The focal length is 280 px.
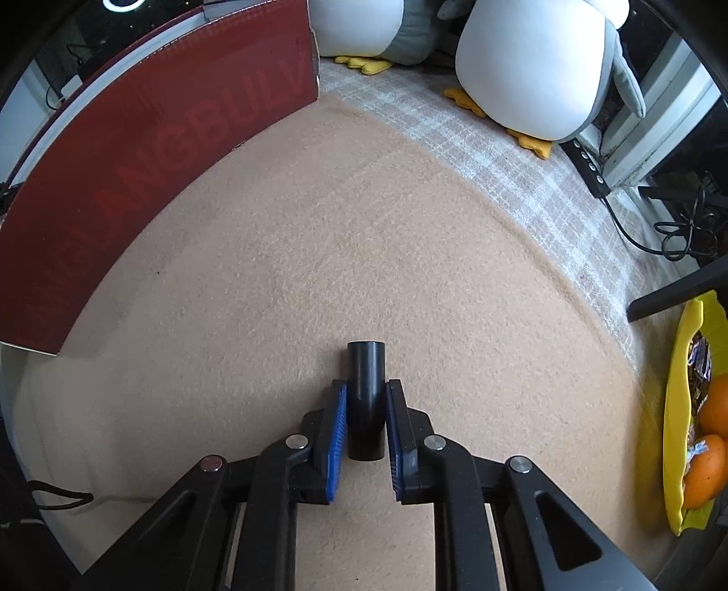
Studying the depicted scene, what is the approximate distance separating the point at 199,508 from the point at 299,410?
7.7 cm

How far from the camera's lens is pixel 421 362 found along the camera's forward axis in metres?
0.131

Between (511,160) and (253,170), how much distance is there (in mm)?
185

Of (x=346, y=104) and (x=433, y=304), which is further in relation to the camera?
(x=346, y=104)

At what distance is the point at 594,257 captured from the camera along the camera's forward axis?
150 mm

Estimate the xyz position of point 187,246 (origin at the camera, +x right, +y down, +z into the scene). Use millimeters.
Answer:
(-109, -42, 143)

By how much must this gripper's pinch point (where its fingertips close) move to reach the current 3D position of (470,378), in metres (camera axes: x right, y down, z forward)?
(0.051, -0.006, 0.000)

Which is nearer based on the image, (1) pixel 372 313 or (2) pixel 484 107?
(1) pixel 372 313

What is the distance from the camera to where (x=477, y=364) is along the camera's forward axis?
0.430 feet

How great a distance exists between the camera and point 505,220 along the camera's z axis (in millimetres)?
152

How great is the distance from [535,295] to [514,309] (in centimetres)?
1.9

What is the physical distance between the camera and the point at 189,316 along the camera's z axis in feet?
0.437

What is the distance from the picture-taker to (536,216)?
15.5cm

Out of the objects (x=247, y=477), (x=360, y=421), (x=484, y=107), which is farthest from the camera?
(x=484, y=107)

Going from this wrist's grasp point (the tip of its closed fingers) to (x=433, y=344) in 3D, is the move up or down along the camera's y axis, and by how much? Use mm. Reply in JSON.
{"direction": "up", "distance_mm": 22}

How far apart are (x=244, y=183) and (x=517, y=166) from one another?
0.635 ft

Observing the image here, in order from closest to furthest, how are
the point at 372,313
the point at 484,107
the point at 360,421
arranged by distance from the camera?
the point at 360,421, the point at 372,313, the point at 484,107

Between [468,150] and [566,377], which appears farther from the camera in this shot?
[468,150]

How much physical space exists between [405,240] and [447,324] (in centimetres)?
5.0

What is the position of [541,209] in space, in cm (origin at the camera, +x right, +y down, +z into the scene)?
(12.2, -7.3, 15.7)

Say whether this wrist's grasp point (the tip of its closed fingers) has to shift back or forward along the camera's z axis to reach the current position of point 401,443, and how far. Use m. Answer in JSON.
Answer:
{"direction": "back", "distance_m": 0.051}

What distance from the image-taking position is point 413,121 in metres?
0.173

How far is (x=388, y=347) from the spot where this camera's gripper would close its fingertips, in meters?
0.024

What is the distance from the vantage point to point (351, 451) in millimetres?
111

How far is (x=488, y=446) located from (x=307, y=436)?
9.4 centimetres

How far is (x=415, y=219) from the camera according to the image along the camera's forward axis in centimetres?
14.9

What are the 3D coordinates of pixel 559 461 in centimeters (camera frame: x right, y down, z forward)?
(11.3, 8.5, 11.8)
